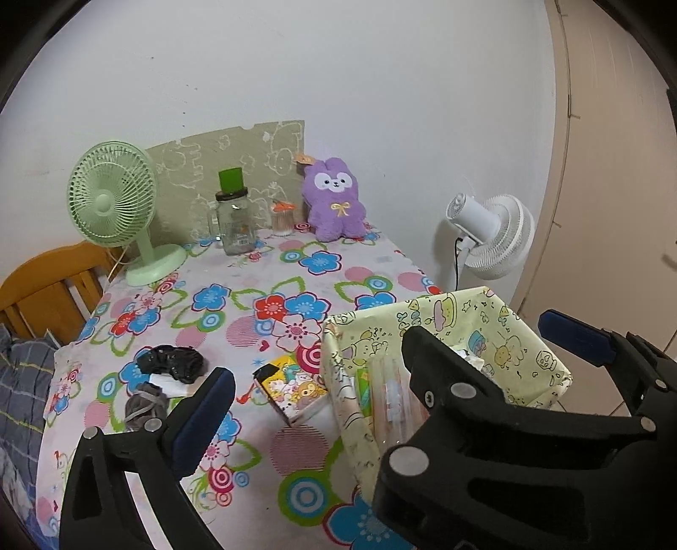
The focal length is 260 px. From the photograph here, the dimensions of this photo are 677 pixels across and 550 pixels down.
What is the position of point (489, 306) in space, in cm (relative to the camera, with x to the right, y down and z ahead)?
(16.6, 1.3, 25.9)

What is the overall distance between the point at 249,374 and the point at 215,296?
0.624 ft

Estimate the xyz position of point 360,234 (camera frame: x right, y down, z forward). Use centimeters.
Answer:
(4.3, -14.2, 59.3)

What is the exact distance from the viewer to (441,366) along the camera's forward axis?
2.98 inches

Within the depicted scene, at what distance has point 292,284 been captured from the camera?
0.444 metres

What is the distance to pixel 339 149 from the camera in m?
0.604

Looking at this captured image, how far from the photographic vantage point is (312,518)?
0.162 meters

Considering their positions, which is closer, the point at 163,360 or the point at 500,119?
the point at 163,360

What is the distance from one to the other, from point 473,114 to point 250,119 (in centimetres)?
68.4

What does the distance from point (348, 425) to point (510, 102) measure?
1.107 metres

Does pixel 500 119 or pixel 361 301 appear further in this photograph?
pixel 500 119

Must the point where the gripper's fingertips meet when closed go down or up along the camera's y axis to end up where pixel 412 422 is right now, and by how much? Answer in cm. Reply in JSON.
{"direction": "down", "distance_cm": 7.0}

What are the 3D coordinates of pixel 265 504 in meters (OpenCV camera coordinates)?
(-0.068, 0.185, 0.169)

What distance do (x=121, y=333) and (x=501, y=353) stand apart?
0.565m

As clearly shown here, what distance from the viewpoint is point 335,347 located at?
19.8 cm

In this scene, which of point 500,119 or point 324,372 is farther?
point 500,119

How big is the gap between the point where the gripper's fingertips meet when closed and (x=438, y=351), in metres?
0.063

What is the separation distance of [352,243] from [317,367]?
34.1 cm

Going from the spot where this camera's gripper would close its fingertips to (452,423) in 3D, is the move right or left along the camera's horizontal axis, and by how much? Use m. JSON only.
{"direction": "right", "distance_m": 0.026}

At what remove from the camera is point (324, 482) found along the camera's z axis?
191 mm

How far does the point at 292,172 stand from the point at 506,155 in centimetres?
79.2

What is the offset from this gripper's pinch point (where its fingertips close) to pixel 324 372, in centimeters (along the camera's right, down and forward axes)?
(-1.6, 3.8, 10.8)

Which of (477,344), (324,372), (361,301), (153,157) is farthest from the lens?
(153,157)

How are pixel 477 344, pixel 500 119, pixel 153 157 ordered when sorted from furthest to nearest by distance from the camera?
pixel 500 119 > pixel 153 157 > pixel 477 344

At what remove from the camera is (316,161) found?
58.7 cm

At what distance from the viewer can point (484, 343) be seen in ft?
0.877

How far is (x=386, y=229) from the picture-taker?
30.88 inches
